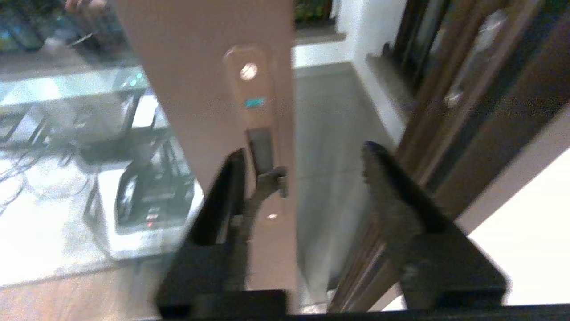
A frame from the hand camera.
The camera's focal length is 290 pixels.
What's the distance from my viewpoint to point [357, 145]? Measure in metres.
1.62 meters
